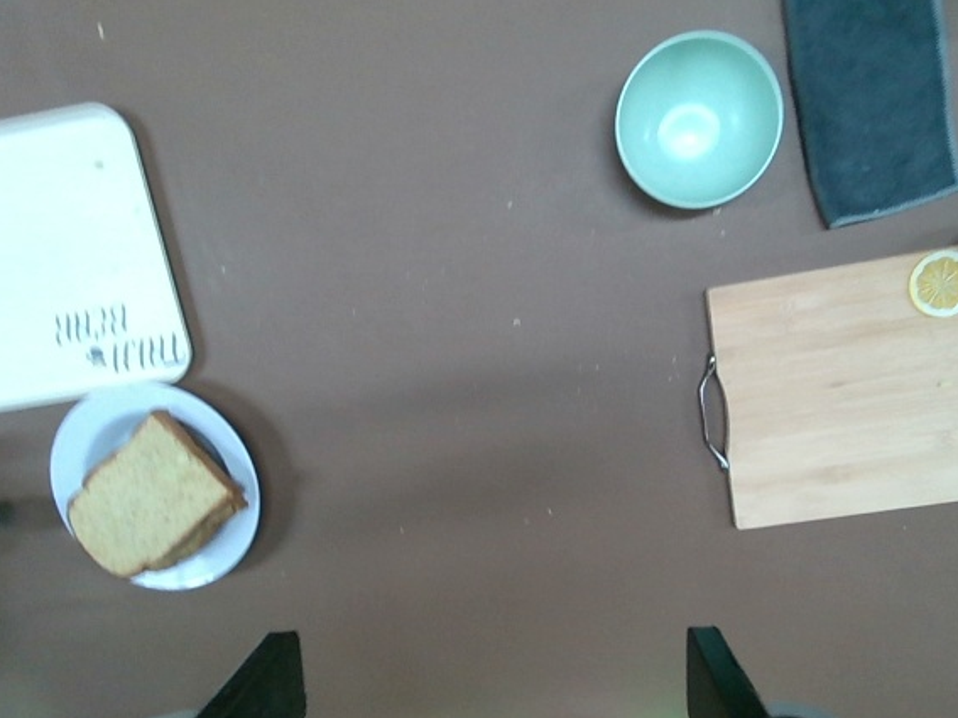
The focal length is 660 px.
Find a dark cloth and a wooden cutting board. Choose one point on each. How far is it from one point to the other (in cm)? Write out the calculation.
Dark cloth: at (870, 98), depth ~ 55.6 cm
Wooden cutting board: at (874, 391), depth ~ 60.1 cm
Difference in the image plane ~ 25.2 cm
Depth difference = 60.1 - 55.6 = 4.5 cm
Straight-line distance = sqrt(difference in the image plane**2 + depth difference**2) = sqrt(25.2**2 + 4.5**2) = 25.6 cm
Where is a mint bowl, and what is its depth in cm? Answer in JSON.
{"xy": [698, 119], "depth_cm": 56.7}
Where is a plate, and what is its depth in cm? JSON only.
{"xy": [88, 450], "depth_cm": 66.8}
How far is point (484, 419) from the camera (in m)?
0.65
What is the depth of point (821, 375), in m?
0.60
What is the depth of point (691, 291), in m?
0.61
